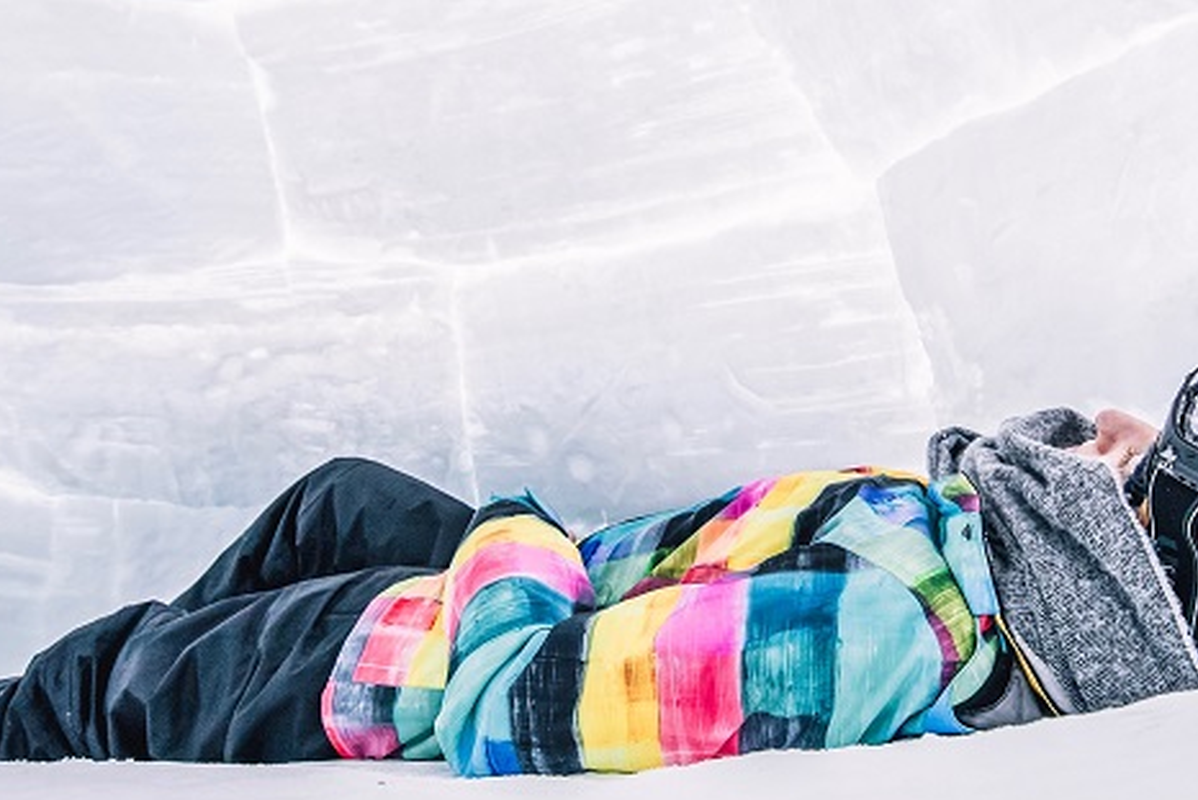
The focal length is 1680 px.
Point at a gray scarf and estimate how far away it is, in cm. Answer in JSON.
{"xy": [1070, 564], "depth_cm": 142.2}
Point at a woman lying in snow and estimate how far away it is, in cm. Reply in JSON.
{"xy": [713, 610], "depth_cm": 139.6}
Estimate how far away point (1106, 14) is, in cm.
170.9
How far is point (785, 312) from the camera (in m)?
1.959
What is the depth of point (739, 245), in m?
1.974
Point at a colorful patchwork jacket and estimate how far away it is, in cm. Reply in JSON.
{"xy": [682, 634], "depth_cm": 138.3}
